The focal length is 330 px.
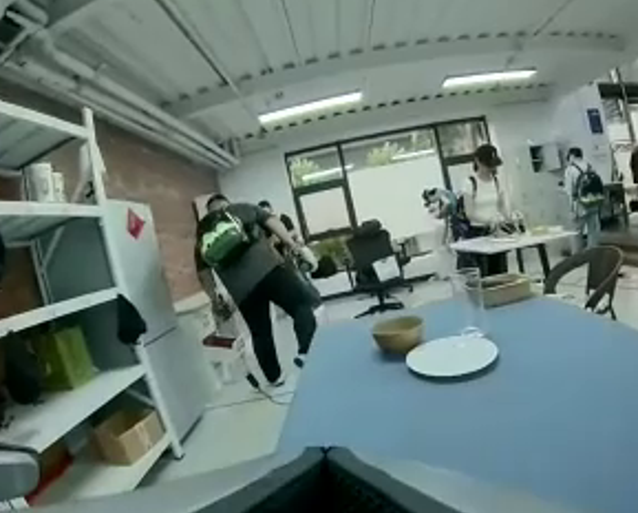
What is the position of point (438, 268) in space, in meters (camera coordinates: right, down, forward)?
(1.870, 0.176, 5.061)

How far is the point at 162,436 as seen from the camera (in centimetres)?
159.5

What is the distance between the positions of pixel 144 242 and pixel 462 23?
3.505m

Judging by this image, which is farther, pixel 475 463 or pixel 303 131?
pixel 303 131

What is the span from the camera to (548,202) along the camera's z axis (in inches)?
179.80

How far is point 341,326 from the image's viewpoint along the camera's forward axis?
92.0 centimetres

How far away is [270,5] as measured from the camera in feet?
7.601

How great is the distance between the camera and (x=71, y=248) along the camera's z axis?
1633 mm

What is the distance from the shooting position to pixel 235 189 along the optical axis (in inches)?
203.04

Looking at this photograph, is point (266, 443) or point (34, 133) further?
point (266, 443)

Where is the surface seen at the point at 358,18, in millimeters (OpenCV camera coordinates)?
(346, -2142, 2689)

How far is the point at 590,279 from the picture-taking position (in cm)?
167.3

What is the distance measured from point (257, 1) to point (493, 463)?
2.979 metres

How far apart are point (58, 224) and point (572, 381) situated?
81.56 inches

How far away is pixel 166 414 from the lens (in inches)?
65.38

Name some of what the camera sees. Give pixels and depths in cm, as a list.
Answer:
- bowl (398, 334): 60.8 cm

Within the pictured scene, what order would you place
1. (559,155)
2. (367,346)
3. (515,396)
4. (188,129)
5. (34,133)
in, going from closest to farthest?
1. (515,396)
2. (367,346)
3. (34,133)
4. (188,129)
5. (559,155)

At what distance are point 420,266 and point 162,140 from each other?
396.5 centimetres
